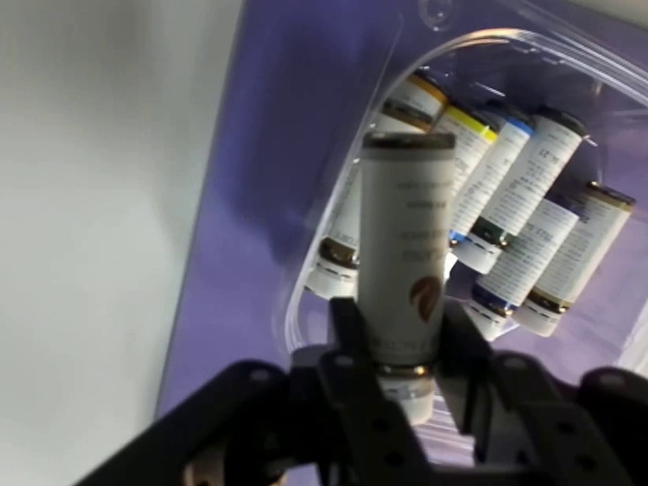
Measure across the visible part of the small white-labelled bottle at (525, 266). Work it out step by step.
Real span ≈ 2.0 cm
Opposite edges: (504, 252), (540, 276)
Span in the image = sqrt((540 - 504)^2 + (276 - 252)^2) = 43 px
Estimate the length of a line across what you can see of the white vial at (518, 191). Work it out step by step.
Real span ≈ 7.8 cm
Opposite edges: (472, 267), (567, 114)
Span in the image = sqrt((567 - 472)^2 + (267 - 114)^2) = 180 px
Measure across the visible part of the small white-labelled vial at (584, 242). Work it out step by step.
Real span ≈ 7.8 cm
Opposite edges: (534, 332), (614, 190)
Span in the image = sqrt((614 - 534)^2 + (332 - 190)^2) = 163 px
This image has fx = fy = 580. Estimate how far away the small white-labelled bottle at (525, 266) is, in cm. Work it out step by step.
Distance = focal length * real span / span in the image = 580 * 2.0 / 43 = 27.0 cm
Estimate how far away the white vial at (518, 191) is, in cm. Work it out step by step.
Distance = focal length * real span / span in the image = 580 * 7.8 / 180 = 25.1 cm
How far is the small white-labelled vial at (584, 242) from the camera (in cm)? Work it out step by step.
Distance = focal length * real span / span in the image = 580 * 7.8 / 163 = 27.8 cm
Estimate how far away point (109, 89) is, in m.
0.233
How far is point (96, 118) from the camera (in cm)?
23.6
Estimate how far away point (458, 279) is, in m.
0.284
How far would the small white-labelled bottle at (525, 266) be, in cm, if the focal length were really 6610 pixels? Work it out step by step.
Distance = focal length * real span / span in the image = 6610 * 2.0 / 43 = 307.4 cm
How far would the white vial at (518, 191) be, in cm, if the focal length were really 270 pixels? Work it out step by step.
Distance = focal length * real span / span in the image = 270 * 7.8 / 180 = 11.7 cm
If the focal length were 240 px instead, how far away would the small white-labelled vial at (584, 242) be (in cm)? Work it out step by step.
Distance = focal length * real span / span in the image = 240 * 7.8 / 163 = 11.5 cm
